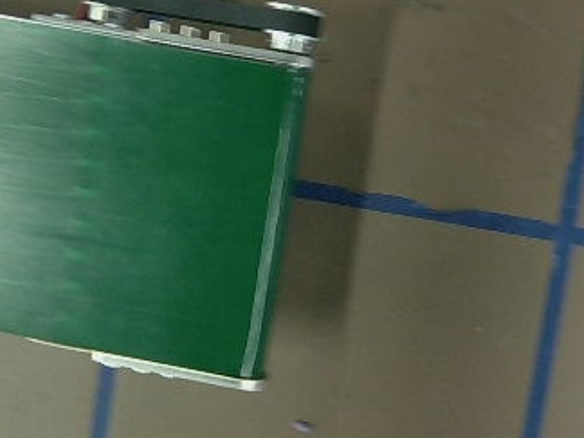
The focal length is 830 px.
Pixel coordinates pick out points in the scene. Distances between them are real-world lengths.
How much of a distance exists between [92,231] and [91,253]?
0.034ft

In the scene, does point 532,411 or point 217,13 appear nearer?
point 217,13

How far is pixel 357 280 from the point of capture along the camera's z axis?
462mm

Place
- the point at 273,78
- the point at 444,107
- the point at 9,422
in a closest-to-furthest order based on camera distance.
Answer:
the point at 273,78 < the point at 444,107 < the point at 9,422

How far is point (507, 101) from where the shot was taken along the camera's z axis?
0.44 metres

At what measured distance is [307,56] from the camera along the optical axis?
383 millimetres

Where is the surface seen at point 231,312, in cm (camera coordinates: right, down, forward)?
(-2.8, 4.4, 39.7)

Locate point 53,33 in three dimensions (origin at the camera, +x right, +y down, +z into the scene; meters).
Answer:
(-0.112, -0.087, 0.389)

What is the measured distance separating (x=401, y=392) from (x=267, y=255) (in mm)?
130

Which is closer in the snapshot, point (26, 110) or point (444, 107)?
point (26, 110)

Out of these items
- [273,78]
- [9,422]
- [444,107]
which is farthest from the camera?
[9,422]

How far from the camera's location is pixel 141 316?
40.0 centimetres

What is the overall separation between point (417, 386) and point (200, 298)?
143 millimetres

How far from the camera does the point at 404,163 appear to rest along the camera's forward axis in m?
0.45

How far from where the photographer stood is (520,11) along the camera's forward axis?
437 mm

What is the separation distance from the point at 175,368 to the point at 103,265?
0.06 meters

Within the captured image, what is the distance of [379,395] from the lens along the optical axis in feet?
1.54

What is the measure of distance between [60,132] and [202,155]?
0.07 metres

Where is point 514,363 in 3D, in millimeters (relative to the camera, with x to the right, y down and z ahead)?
(122, 79, 462)

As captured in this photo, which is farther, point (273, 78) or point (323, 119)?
point (323, 119)

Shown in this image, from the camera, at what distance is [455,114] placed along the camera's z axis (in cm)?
44.7

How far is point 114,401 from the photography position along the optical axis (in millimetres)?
481
